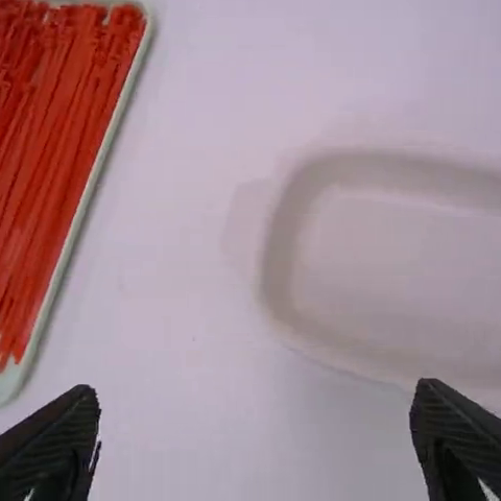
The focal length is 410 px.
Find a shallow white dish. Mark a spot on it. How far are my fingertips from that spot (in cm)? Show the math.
Where the fingertips would meet: pixel (256, 405), depth: about 9.5 cm
Shallow white dish: pixel (409, 266), depth: about 27.7 cm
Forward = object depth - fingertip depth = 27.7 - 9.5 = 18.2 cm
Right of the fingertips: about 10.5 cm
Down from the fingertips: about -2.7 cm
Straight-line distance = sqrt(forward^2 + right^2 + down^2) = sqrt(18.2^2 + 10.5^2 + (-2.7)^2) = 21.2 cm
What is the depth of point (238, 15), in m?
0.360
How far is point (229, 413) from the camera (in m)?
0.281
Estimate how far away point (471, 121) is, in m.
0.295
